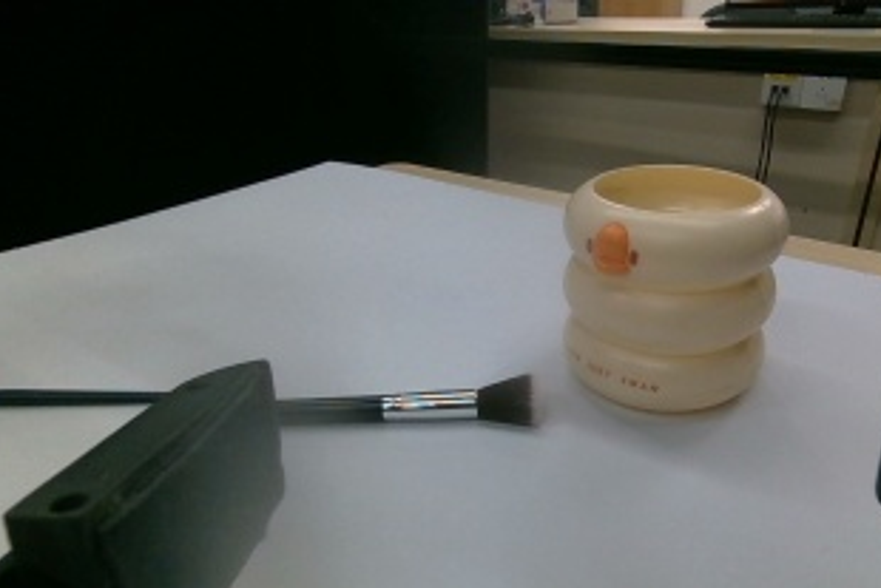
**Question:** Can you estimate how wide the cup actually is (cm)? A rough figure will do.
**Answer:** 10 cm.

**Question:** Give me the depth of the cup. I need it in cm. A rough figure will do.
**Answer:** 26 cm.

